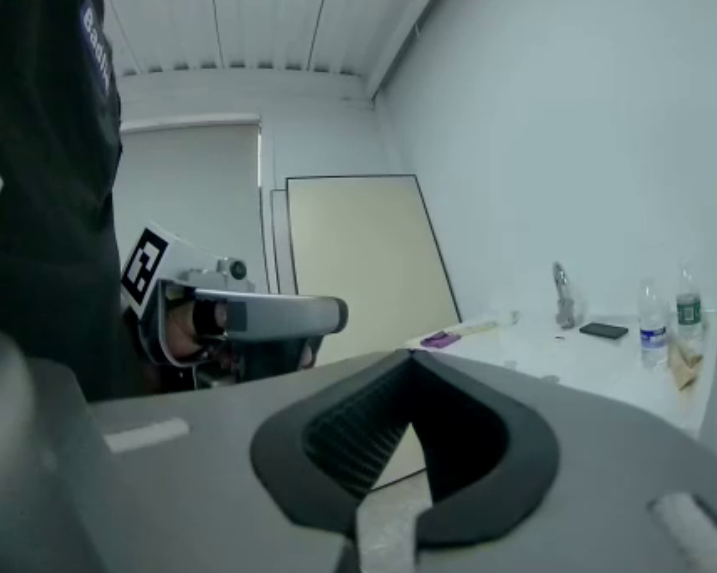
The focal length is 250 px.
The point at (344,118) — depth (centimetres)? about 193.7 centimetres
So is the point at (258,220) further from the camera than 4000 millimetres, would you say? no
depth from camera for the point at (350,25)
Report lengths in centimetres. about 131.1 centimetres
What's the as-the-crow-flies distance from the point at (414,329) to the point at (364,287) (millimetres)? about 387 millimetres
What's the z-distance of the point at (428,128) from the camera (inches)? about 55.6 inches
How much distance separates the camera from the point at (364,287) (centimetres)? about 147.7 centimetres
